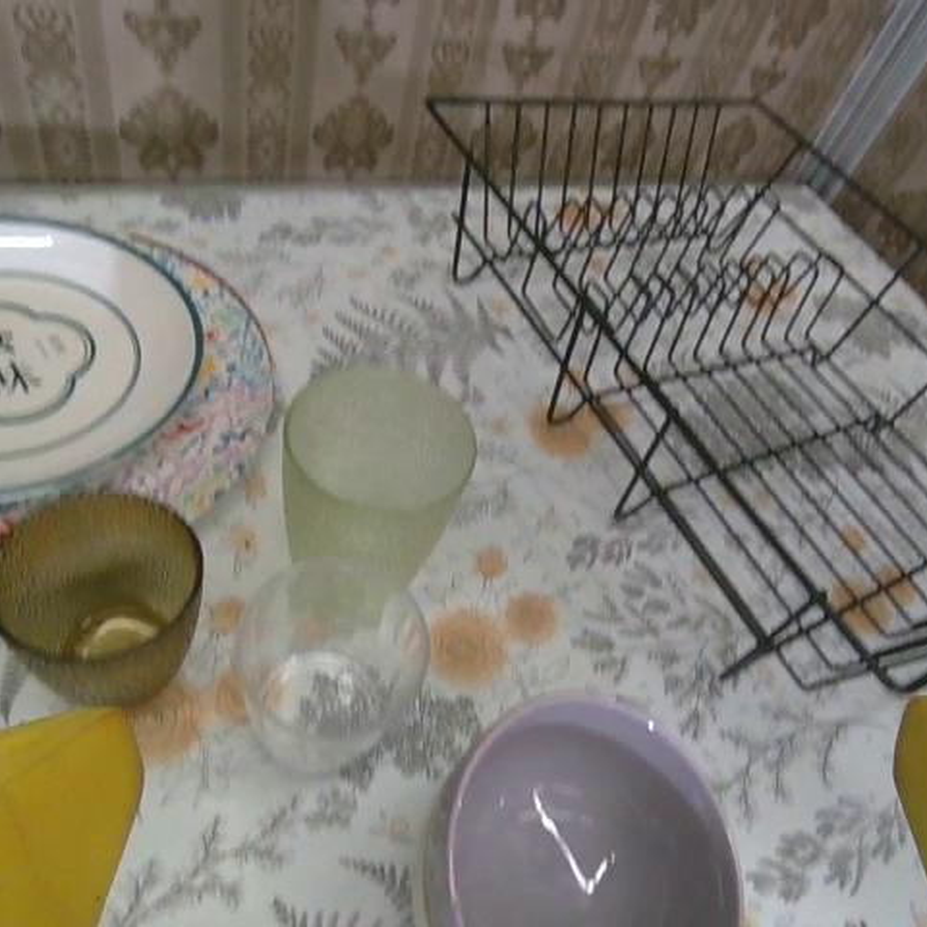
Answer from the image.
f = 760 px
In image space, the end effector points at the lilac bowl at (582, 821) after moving down.
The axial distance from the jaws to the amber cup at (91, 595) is 205 millimeters.
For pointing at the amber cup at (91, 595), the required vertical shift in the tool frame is down.
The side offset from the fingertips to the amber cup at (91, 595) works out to 185 millimeters to the left.
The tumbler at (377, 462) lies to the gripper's left.
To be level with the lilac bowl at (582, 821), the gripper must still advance 146 millimeters.
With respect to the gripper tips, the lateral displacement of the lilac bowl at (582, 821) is 32 millimeters to the right.
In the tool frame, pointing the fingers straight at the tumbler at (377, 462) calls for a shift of 55 millimeters to the left and 68 millimeters down.
